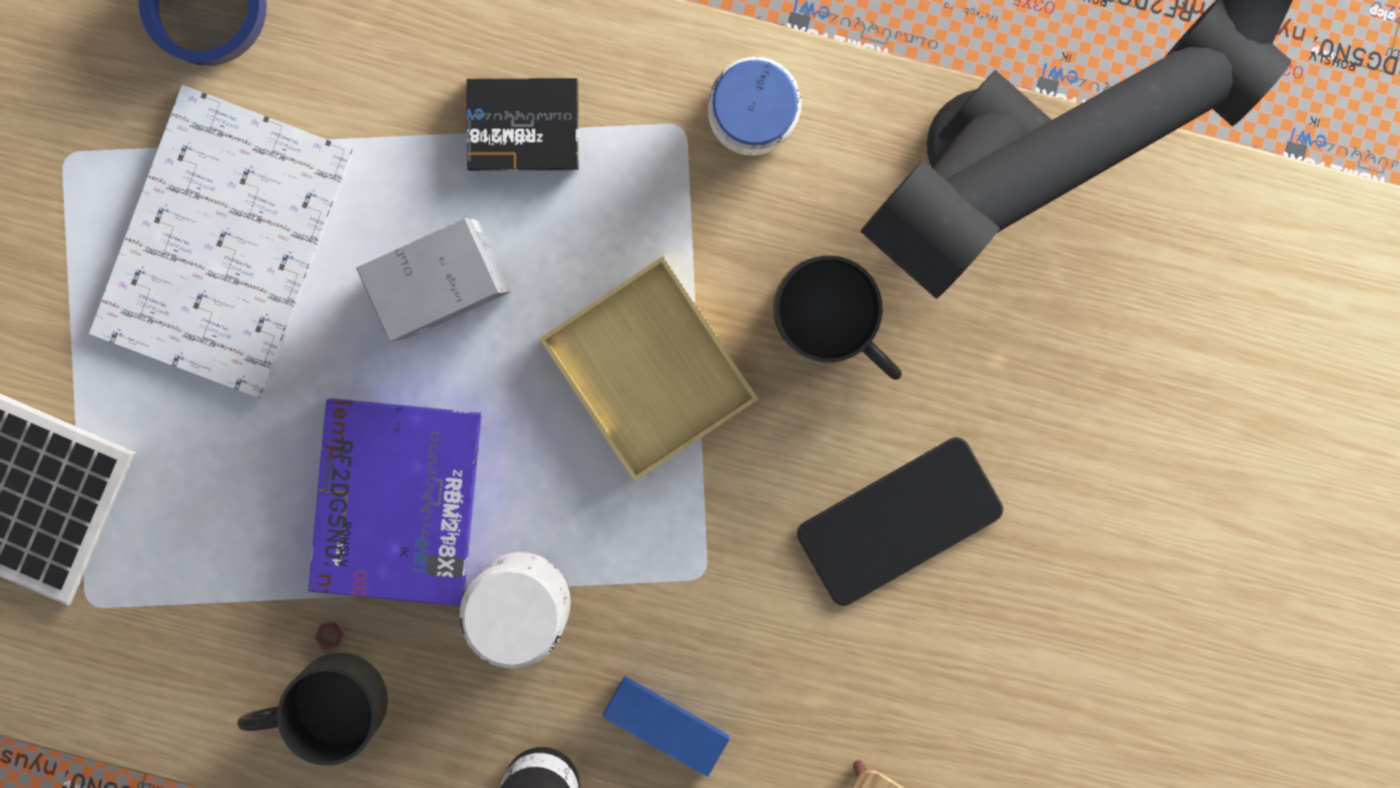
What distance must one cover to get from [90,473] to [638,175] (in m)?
0.49

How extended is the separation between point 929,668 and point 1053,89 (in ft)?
2.68

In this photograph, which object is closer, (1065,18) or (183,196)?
(183,196)

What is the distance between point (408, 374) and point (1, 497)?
330 mm

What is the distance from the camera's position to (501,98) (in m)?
2.79

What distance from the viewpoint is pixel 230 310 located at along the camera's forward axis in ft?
9.22

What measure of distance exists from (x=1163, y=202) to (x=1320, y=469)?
24.3 centimetres

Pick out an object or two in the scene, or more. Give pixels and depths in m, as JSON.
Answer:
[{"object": "mug", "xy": [831, 312], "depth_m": 2.818}]

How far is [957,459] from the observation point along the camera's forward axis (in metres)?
2.82

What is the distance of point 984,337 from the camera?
282.3 centimetres

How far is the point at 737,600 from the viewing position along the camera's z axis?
2829 mm

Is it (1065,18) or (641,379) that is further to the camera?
(1065,18)

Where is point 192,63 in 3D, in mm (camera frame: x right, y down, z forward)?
(-395, -257, 2811)

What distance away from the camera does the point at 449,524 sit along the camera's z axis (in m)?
2.79

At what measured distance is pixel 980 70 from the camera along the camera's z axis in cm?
345.3

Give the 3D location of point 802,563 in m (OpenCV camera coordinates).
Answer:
(0.080, 0.133, 2.828)

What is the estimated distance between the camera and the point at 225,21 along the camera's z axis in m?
2.81
